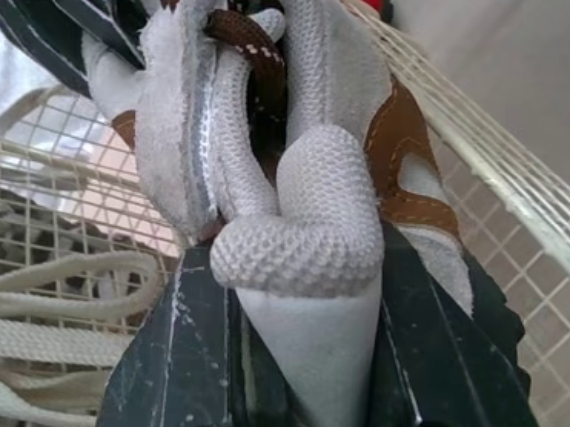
The range from the camera to the point at (5, 211) is 0.240 m.
The segment joining the point at (380, 426) and the point at (429, 258) has a length of 0.035 m.
The camera sees the point at (409, 197) at a depth of 0.103 m.
